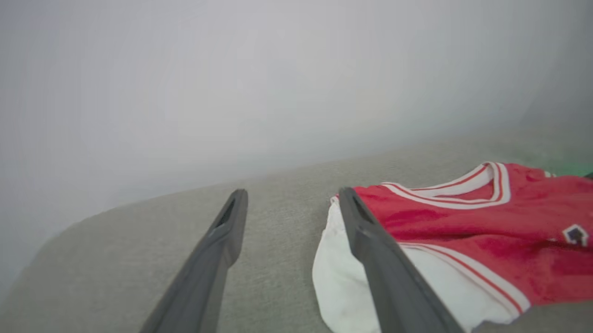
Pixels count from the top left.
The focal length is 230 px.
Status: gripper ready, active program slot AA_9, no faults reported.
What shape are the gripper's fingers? They are long and narrow, with blunt ends.
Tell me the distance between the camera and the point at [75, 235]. Roughly 27.3 cm
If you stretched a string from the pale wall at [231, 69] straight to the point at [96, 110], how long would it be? Roughly 20.9 cm
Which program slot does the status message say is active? The active program slot is AA_9.
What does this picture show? A red and white garment lies on a grey surface in front of a pale wall, with two dark gripper fingers in the foreground.
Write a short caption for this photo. A robot gripper faces a red and white piece of clothing on a grey surface.
